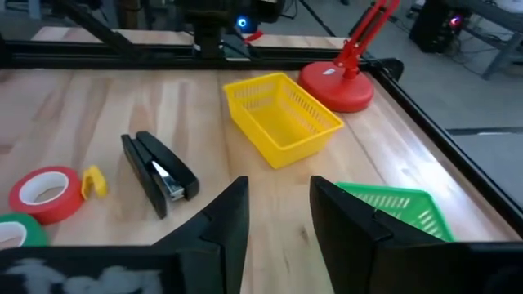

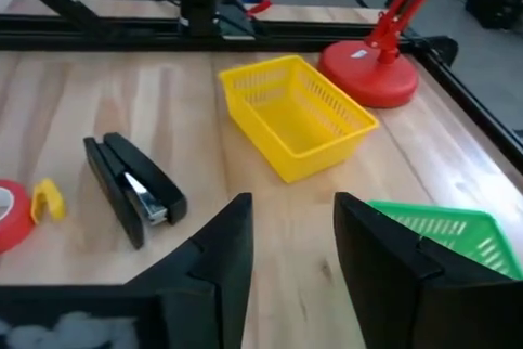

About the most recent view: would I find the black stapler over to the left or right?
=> left
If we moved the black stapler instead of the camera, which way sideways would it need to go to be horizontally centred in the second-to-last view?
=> right
